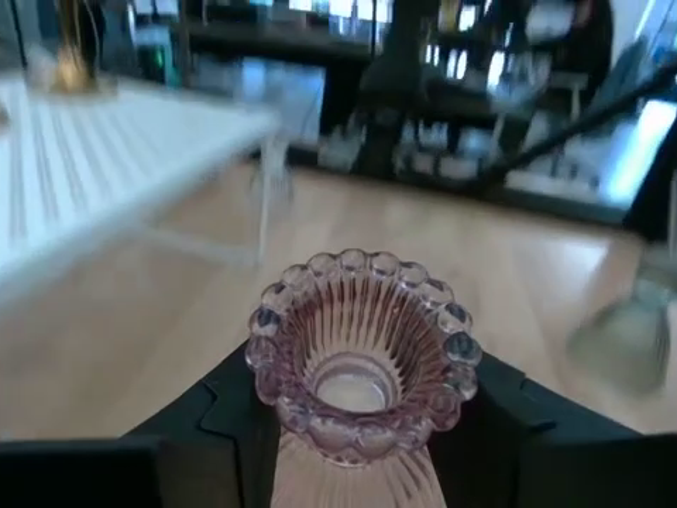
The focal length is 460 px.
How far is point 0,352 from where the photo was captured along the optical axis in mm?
273

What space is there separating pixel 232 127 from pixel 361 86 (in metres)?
0.361

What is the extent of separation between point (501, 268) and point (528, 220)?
0.546 ft

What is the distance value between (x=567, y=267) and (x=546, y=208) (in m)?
0.159

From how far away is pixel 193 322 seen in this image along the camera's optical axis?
332mm

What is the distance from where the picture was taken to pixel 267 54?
0.962 m

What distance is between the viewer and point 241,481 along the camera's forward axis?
0.203ft

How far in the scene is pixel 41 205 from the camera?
0.169m

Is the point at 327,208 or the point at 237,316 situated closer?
the point at 237,316

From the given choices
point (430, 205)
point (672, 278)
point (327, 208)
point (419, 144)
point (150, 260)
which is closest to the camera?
point (672, 278)

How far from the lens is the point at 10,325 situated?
0.295 meters

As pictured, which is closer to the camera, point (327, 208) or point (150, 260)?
point (150, 260)

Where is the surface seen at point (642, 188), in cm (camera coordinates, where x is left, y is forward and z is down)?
(-39.0, 62.1, -8.5)

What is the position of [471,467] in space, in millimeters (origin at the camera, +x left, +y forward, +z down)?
(-21, 74, 34)

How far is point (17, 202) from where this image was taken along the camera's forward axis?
16.8 centimetres

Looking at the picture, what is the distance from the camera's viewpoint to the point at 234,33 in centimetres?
94.0

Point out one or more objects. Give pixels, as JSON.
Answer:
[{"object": "pink glass holder", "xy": [361, 370]}]

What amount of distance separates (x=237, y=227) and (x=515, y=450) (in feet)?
1.418
